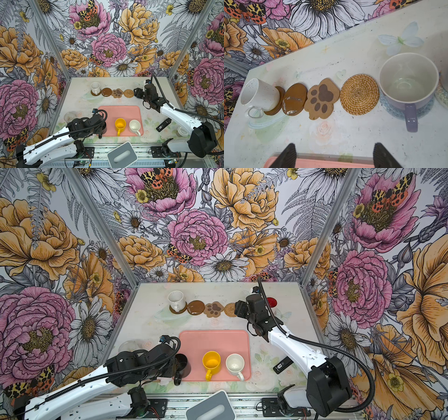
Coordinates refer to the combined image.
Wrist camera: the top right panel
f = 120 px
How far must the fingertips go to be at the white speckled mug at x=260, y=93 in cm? approximately 36.9cm
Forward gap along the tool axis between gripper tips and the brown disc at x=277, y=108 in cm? approximately 29.2cm
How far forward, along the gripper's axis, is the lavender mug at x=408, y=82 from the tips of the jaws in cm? approximately 17.9cm
